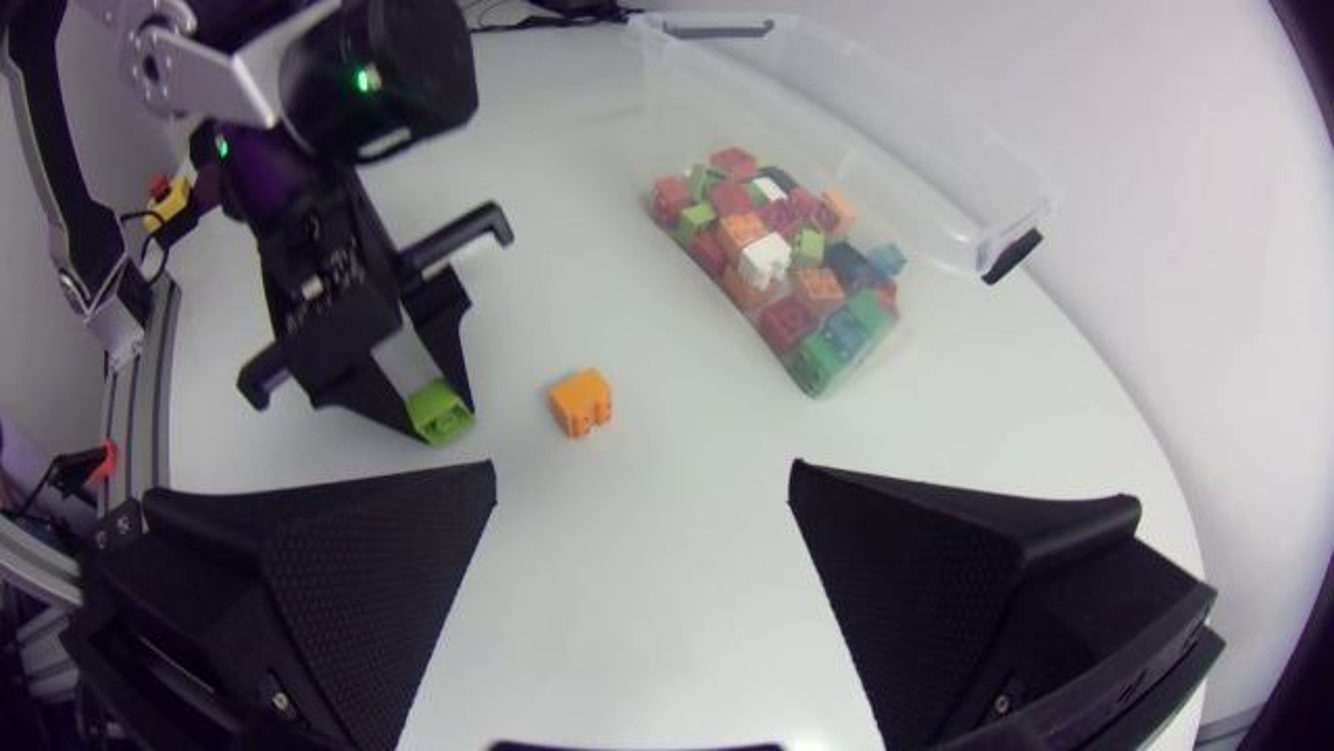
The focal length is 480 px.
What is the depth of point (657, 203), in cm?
39.4
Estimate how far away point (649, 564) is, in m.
0.25
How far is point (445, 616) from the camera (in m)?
0.07
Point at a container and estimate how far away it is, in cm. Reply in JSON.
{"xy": [803, 144], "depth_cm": 19.9}
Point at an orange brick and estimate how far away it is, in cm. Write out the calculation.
Location: (580, 397)
Edge pixels: (557, 417), (610, 389)
Apparent span = sqrt((610 - 557)**2 + (417 - 389)**2) = 60 px
Real span ~ 3.5 cm
Depth = focal length * real span / apparent span = 480 * 3.5 / 60 = 28.0 cm
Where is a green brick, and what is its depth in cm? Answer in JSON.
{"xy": [807, 257], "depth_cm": 25.5}
